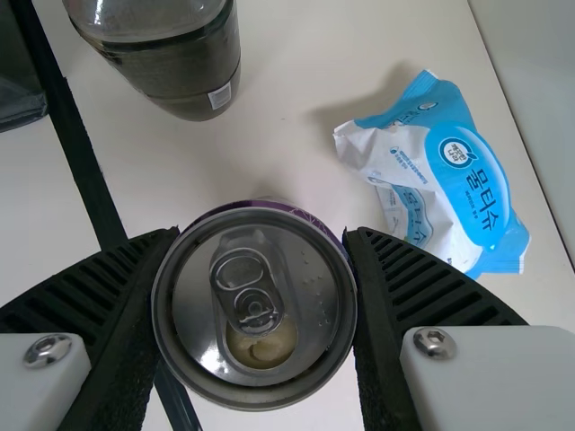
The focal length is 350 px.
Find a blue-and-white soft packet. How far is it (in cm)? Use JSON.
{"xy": [462, 180], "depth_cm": 19.5}
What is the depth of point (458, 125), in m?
0.208
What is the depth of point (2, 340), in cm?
6.5
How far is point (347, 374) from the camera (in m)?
0.256
